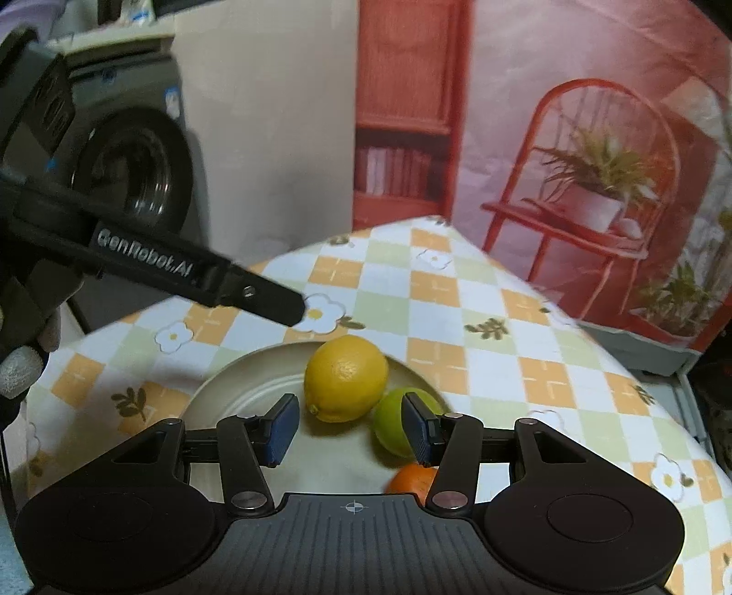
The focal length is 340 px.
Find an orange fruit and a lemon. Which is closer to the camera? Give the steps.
Orange fruit: pixel (410, 481), depth ≈ 18.4 cm
Lemon: pixel (346, 378), depth ≈ 21.2 cm
Compare the depths: 18.4 < 21.2
Closer to the camera: orange fruit
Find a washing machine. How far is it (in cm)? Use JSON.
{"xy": [133, 169], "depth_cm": 85.3}
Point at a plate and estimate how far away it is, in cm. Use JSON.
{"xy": [238, 389], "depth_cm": 24.2}
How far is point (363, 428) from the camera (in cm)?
23.5
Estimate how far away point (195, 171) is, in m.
1.044
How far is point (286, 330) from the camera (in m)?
0.312
